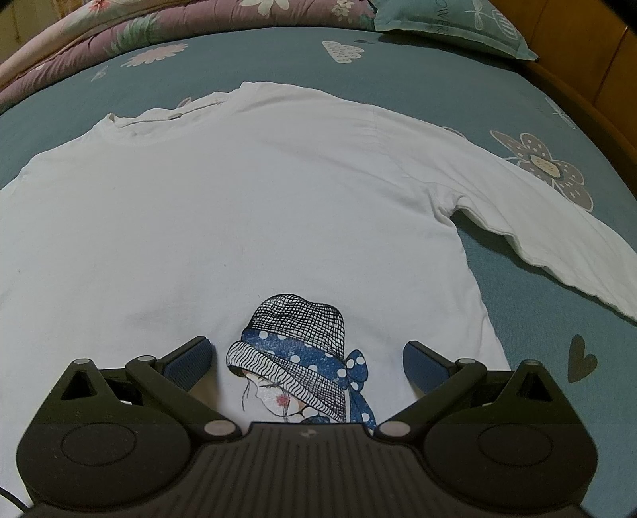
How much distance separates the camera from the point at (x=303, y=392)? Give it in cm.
13.5 centimetres
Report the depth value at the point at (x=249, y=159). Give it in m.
0.220 metres
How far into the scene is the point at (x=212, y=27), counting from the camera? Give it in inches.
19.8 inches
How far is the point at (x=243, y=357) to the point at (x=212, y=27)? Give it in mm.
756 millimetres
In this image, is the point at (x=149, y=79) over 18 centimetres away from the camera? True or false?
true
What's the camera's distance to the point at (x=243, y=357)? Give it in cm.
14.3 centimetres
